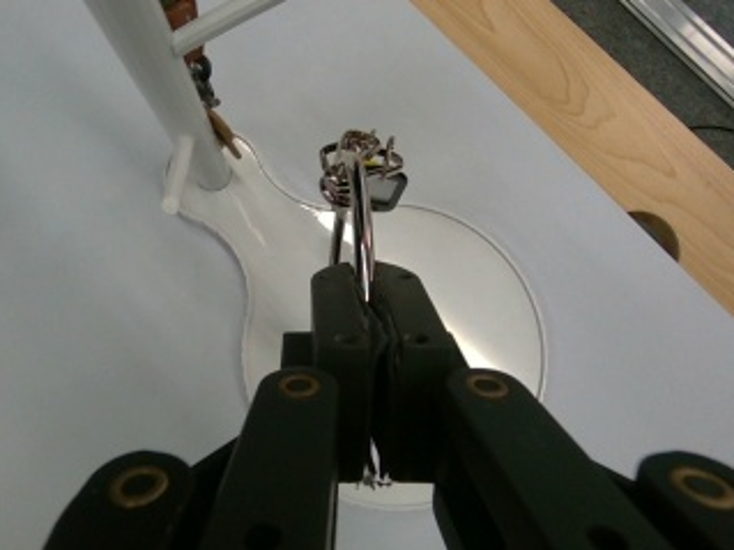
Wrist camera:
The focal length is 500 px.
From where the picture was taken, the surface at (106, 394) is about two hundred seventy-one millimetres away.
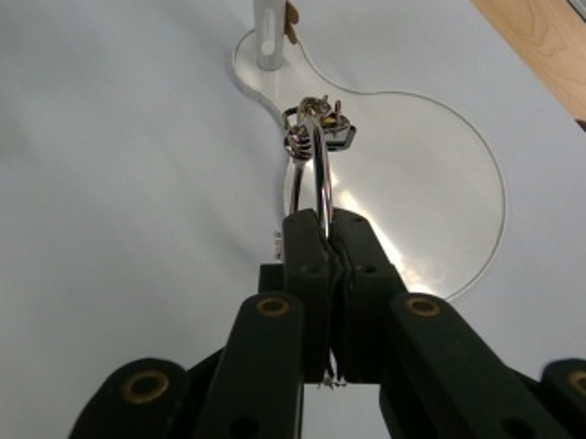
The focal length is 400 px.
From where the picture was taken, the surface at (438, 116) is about three hundred eight millimetres away.
